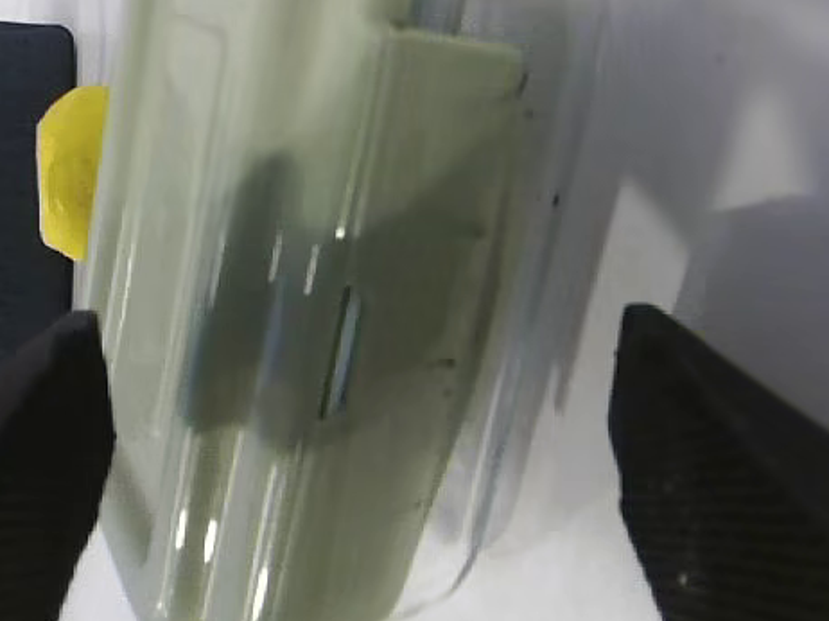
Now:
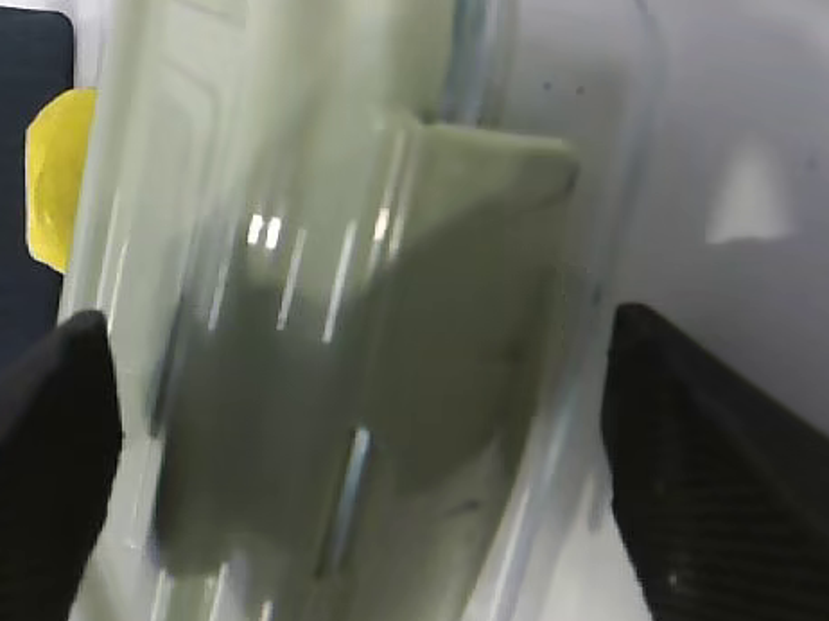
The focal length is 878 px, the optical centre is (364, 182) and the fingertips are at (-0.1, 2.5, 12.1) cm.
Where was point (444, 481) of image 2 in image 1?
[426, 349]
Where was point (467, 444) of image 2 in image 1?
[442, 307]
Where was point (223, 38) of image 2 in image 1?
out of view
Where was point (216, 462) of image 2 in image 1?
[231, 335]
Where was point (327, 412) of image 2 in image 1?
[324, 279]
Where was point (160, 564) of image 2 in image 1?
[188, 422]
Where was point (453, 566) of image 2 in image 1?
[434, 418]
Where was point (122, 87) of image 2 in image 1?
[136, 51]
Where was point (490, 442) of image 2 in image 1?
[461, 308]
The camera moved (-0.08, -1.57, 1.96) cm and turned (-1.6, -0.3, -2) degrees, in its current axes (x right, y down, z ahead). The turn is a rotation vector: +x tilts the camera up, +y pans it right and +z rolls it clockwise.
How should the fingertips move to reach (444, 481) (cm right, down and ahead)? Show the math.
Same point in image 1: (426, 349)
Lens distortion: small
With the camera's turn undone = (426, 349) rotated by (1.6, 0.3, 2) degrees = (425, 326)
Disparity in y = 326 − 481 = -155 px
Pixels from centre = 326 − 182 = 144 px
Depth = (focal length × move down − pixels from centre × move ahead) / disparity = (878 × (-1.57) − 144 × 1.96) / (-155) = (-1378.46 − 282.24) / (-155) = -1660.7 / (-155) = 10.7 cm
Right of the camera = (x − centre x) × depth / focal length = (444 − 364) × 10.7 / 878 = 1.0 cm
Down from the camera = (y − centre y) × depth / focal length = (481 − 182) × 10.7 / 878 = 3.6 cm
From the fingertips = (right, down, depth) − fingertips = (1.0, 3.6, 10.7) − (-0.1, 2.5, 12.1) = (1.1, 1.1, -1.4) cm
Between the fingers? yes
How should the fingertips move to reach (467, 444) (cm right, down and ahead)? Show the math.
Same point in image 1: (442, 307)
Lens distortion: small
With the camera's turn undone = (442, 307) rotated by (1.6, 0.3, 2) degrees = (442, 285)
Disparity in y = 285 − 444 = -159 px
Pixels from centre = 285 − 182 = 103 px
Depth = (focal length × move down − pixels from centre × move ahead) / disparity = (878 × (-1.57) − 103 × 1.96) / (-159) = (-1378.46 − 201.88) / (-159) = -1580.34 / (-159) = 9.9 cm
Right of the camera = (x − centre x) × depth / focal length = (467 − 364) × 9.9 / 878 = 1.2 cm
Down from the camera = (y − centre y) × depth / focal length = (444 − 182) × 9.9 / 878 = 3.0 cm
From the fingertips = (right, down, depth) − fingertips = (1.2, 3.0, 9.9) − (-0.1, 2.5, 12.1) = (1.3, 0.5, -2.2) cm
Between the fingers? yes
